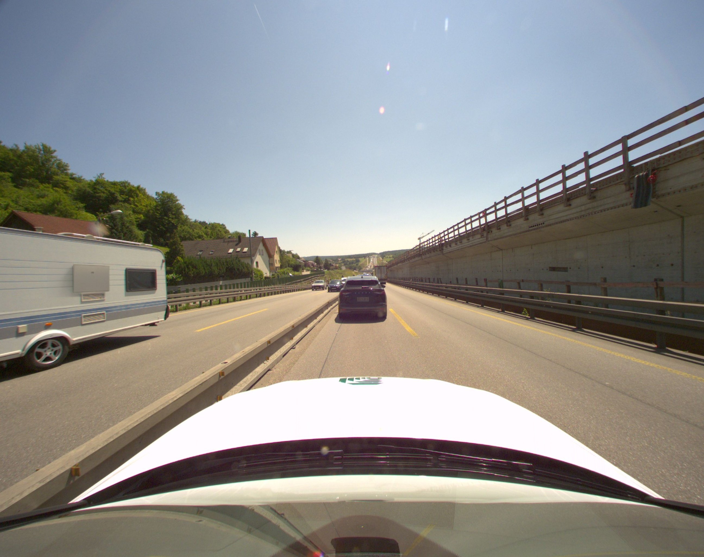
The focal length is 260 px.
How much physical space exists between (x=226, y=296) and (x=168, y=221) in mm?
68648

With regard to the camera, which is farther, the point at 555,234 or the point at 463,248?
the point at 463,248

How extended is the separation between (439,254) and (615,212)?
798 inches

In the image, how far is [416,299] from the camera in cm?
1826

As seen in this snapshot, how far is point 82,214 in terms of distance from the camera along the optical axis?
54113mm

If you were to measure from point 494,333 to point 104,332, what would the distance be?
9207 mm

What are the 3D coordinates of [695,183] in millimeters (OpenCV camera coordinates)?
(8822, -2392, 6863)

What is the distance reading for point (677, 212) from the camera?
788 centimetres

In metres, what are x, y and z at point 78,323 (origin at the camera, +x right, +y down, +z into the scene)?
(-5.52, 0.92, 5.22)

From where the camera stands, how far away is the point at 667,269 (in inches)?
333

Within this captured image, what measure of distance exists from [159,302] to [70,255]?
2.46 m

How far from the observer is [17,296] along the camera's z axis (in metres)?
4.39

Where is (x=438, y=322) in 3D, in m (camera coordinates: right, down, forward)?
(2.70, 1.48, 8.77)

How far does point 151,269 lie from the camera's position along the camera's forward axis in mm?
7087

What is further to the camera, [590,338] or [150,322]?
[150,322]

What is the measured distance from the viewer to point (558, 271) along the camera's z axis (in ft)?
43.2

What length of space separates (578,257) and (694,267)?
162 inches

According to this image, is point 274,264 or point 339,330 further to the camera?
point 274,264

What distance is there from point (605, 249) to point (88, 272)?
16387mm

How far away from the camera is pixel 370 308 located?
893 cm

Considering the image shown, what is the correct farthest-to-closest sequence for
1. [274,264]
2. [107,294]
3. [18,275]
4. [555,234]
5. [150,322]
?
[274,264]
[555,234]
[150,322]
[107,294]
[18,275]

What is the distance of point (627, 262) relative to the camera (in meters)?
9.70

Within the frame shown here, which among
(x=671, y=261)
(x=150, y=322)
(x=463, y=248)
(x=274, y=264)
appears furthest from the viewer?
(x=274, y=264)
